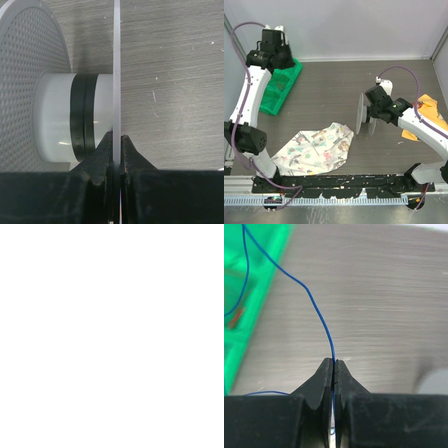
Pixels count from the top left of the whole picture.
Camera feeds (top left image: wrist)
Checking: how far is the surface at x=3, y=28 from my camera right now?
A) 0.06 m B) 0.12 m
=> B) 0.12 m
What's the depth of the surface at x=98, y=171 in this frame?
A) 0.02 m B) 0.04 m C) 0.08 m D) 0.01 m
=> C) 0.08 m
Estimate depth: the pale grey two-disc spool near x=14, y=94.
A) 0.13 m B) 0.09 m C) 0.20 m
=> A) 0.13 m
